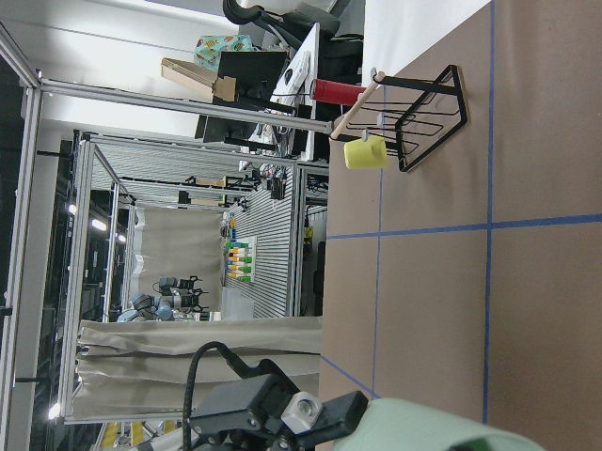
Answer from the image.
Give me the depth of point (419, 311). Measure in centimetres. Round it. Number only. 91
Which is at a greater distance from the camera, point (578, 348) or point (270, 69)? point (270, 69)
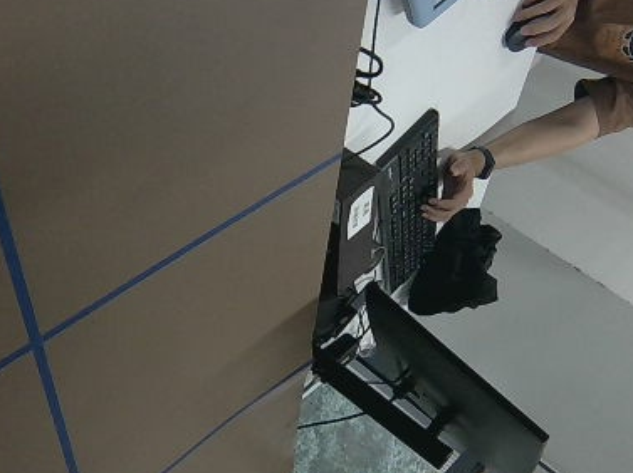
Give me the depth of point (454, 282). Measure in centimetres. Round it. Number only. 160
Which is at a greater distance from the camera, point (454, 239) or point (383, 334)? point (454, 239)
